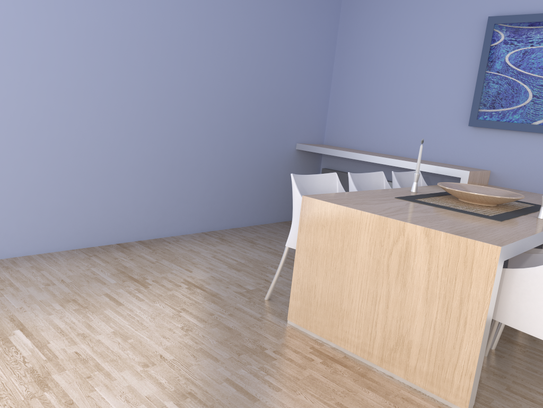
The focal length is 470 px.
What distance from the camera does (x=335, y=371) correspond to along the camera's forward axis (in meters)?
2.15

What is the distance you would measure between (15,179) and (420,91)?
11.4 ft

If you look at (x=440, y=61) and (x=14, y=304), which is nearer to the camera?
(x=14, y=304)

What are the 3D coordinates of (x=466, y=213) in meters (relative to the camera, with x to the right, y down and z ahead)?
(1.02, 0.05, 2.45)

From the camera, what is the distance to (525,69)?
147 inches

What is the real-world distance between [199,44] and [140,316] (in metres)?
2.32

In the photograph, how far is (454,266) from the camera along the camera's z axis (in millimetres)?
1922

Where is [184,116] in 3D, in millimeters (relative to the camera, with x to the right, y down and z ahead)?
(-717, -717, 3863)

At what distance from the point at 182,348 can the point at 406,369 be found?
3.38 feet

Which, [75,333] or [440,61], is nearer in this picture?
[75,333]

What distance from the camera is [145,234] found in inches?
151

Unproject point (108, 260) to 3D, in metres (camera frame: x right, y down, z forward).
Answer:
(-1.14, 0.39, 3.28)

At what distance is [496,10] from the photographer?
393cm

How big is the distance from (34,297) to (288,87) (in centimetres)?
306

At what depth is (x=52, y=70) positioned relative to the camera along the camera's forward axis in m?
3.07

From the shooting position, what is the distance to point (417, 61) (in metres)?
4.43

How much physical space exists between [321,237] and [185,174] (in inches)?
75.8

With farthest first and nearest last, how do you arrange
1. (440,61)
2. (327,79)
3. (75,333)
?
1. (327,79)
2. (440,61)
3. (75,333)

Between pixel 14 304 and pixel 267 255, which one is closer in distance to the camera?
pixel 14 304

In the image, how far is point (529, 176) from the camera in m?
3.83

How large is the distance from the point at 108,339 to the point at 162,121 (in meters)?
1.99

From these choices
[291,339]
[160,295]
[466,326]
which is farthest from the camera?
[160,295]

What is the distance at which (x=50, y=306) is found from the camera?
2484mm
